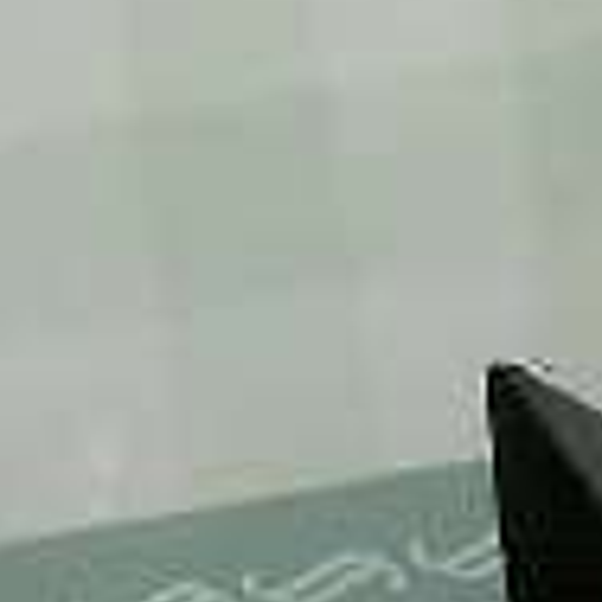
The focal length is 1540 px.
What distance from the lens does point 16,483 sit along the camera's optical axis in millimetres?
303

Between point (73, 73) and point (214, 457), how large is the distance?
8.0 centimetres

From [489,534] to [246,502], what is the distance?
0.049m

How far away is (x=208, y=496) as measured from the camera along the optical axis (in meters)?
0.307

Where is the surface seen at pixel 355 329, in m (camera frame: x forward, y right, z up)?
(0.306, 0.011, -0.006)

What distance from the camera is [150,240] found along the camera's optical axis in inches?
11.84

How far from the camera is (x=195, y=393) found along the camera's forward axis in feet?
0.998

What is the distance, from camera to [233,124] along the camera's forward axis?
300 mm

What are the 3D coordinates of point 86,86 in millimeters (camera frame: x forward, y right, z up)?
(297, -42, 42)

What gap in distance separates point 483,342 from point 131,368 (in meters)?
0.070

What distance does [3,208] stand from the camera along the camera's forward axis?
0.298m

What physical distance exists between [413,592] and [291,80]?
10.4 cm

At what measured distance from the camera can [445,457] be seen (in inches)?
12.20

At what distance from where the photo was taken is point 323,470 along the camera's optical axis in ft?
1.010

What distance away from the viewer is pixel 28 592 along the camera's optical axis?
30.6cm

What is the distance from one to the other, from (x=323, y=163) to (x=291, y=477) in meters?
0.062

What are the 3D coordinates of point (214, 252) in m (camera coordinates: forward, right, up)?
(0.302, -0.017, 0.009)
